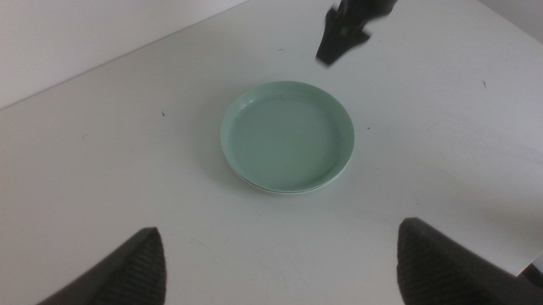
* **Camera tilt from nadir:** 32 degrees
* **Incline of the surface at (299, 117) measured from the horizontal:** 0 degrees
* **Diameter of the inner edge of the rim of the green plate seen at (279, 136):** 178 mm
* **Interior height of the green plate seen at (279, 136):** 14 mm
